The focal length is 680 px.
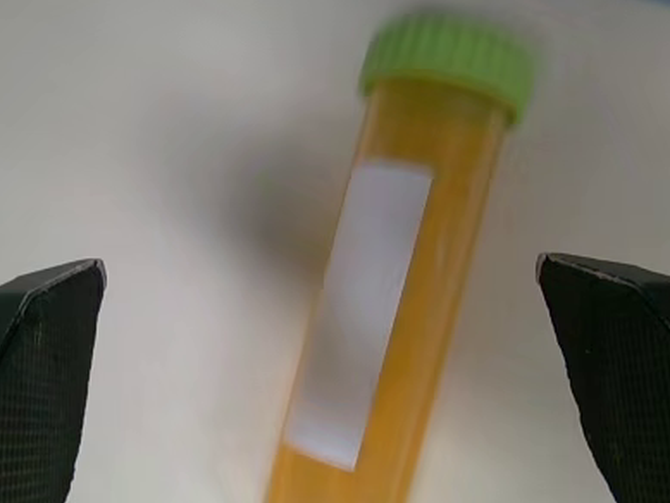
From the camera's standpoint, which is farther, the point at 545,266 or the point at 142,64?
the point at 142,64

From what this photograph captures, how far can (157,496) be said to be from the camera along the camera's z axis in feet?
0.531

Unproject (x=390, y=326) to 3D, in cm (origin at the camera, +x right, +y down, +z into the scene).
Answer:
(1.1, 1.5, 13.7)

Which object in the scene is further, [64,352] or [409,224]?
[409,224]

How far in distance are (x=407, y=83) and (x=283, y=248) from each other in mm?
49

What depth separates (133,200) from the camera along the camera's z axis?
0.553 feet

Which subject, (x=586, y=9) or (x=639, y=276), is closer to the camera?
(x=639, y=276)

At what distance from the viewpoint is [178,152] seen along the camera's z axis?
0.169 meters

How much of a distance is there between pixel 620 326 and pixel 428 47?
0.076m

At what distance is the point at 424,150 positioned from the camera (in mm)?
139

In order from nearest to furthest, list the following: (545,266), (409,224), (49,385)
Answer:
(49,385) → (545,266) → (409,224)

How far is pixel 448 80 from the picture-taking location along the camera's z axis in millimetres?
141

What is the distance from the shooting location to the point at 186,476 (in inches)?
6.39

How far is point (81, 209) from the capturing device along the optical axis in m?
0.169

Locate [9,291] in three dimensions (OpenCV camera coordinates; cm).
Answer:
(-3.8, 0.5, 7.6)

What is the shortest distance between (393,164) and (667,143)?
0.067 metres

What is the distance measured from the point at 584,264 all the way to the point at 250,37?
0.353 ft

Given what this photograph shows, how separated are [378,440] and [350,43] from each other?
0.310ft

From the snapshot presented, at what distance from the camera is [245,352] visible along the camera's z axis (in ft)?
0.539

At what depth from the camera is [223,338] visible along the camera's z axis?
0.541 feet

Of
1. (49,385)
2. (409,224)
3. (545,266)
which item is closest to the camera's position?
(49,385)

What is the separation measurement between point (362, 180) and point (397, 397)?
0.147 ft

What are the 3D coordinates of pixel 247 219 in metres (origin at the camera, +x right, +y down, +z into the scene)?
(-0.022, -0.008, 0.167)
